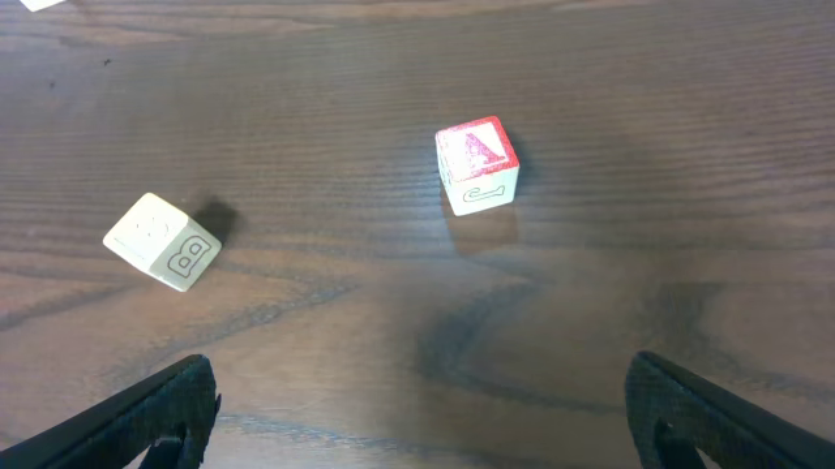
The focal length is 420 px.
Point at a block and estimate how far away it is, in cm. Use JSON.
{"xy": [476, 164], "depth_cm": 18.0}
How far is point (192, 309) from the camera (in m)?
0.20
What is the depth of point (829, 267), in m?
0.17
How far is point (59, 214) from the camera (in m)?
0.23
